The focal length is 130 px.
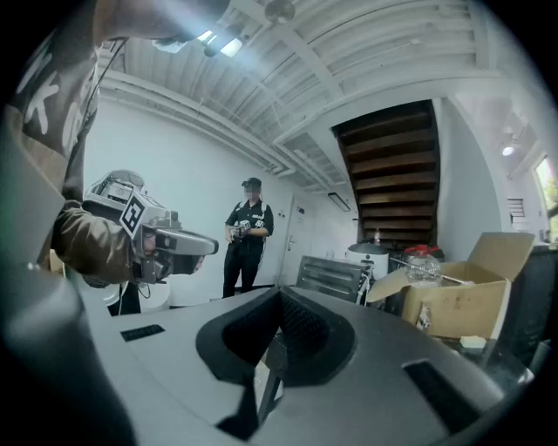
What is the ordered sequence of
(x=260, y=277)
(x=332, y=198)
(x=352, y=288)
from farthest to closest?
(x=332, y=198)
(x=260, y=277)
(x=352, y=288)

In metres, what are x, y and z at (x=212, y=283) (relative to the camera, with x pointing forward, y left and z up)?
(1.733, 1.002, -0.913)

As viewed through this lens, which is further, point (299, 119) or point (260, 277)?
point (260, 277)

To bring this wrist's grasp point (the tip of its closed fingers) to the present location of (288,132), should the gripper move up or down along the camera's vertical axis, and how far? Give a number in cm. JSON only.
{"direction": "up", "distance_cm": 121.5}

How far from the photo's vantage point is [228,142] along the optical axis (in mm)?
1769

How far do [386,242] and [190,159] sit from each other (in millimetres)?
3610

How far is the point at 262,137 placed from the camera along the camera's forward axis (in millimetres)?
2005

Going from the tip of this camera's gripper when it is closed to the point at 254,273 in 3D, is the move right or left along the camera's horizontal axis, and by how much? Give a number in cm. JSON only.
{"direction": "left", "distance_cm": 29.0}

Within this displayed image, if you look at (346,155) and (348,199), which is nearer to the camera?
(346,155)

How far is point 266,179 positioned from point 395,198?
2207 millimetres

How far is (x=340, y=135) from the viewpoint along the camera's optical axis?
1483 mm

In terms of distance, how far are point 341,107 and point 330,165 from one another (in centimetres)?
144.3

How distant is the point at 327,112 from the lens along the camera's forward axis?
1.18 metres

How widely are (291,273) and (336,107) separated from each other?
3.03 meters

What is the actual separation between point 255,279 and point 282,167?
2088 mm

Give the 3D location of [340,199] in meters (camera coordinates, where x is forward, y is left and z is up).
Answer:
(3.087, -1.501, 0.573)

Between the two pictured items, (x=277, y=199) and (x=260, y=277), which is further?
(x=277, y=199)

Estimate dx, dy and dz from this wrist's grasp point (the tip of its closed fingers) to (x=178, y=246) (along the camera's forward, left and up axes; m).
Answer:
(0.073, 0.155, 0.015)

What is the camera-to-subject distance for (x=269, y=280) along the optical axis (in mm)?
2481

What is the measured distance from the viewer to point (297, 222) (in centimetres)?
303.7

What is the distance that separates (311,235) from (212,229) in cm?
244.2

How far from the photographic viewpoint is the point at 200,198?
1.67 metres

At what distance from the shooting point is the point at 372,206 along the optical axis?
1.99 meters

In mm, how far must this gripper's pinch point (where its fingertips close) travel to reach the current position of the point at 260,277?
2455

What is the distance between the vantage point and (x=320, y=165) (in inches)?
99.29

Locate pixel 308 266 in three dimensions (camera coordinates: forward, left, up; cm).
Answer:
(106.2, -23.6, -36.9)

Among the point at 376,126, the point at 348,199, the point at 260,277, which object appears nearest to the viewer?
the point at 376,126
